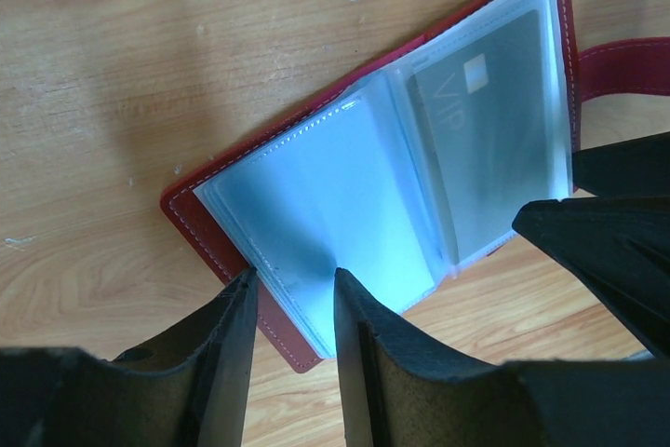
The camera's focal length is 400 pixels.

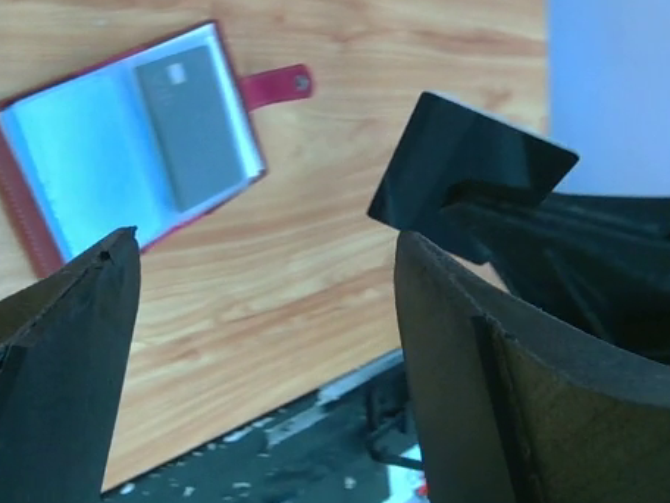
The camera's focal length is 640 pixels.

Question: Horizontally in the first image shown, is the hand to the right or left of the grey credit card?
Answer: Left.

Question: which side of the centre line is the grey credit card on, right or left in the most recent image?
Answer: Left.

